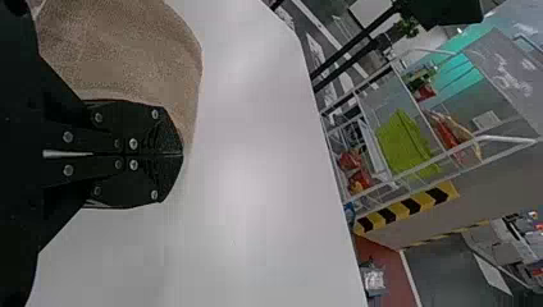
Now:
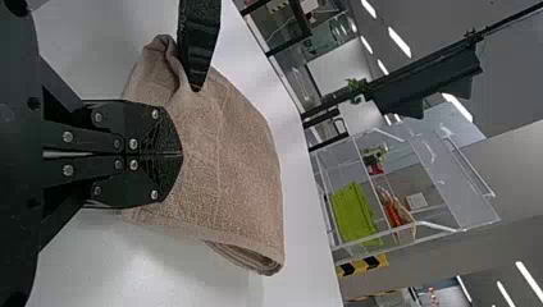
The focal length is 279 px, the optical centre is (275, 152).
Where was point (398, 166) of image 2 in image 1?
[458, 89]
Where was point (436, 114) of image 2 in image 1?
[505, 11]
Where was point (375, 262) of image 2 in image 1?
[443, 195]
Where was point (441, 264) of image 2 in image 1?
[529, 187]
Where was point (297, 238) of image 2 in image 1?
[261, 139]
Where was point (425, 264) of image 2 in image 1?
[508, 190]
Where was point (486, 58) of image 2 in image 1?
out of view
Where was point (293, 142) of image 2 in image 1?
[278, 60]
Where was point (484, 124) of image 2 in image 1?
out of view
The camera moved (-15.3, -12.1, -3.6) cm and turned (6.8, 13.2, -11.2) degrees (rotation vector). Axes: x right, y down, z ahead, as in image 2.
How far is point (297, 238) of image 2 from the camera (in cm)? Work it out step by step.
Same point in image 1: (261, 139)
Lens distortion: small
Corrected for the turn = (261, 139) rotated by (-6.8, -13.2, 11.2) degrees = (195, 163)
Parallax in x = 195 - 297 = -102 px
Pixels from centre = 195 - 275 = -80 px
Depth = (focal length · move right - pixels from centre · move ahead) / parallax = (279 · (-15.3) - (-80) · (-3.6)) / (-102) = (-4268.7 - 288) / (-102) = -4556.7 / (-102) = 44.7 cm
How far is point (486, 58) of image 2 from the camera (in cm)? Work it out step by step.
Same point in image 1: out of view, so can't triangulate
Depth by eye ≈ 359.7 cm
